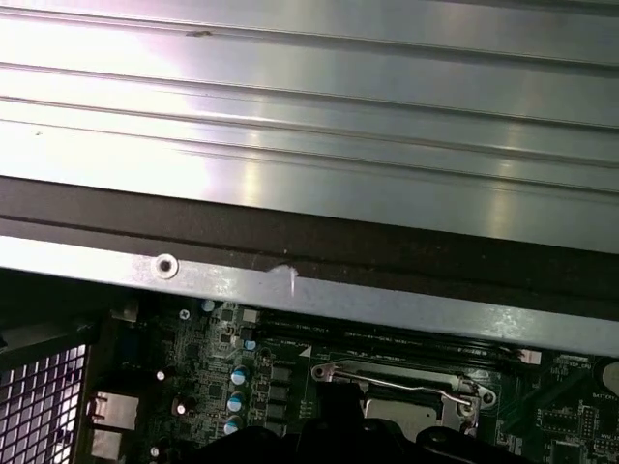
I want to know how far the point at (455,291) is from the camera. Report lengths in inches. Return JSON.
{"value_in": 2.8}
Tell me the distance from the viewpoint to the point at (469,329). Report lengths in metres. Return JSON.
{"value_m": 0.070}
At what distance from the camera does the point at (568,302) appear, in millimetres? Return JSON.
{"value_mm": 69}
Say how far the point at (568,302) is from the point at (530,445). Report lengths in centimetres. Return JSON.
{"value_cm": 18.9}
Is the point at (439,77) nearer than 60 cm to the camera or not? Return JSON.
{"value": true}
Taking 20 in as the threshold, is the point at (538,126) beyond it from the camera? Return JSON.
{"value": false}
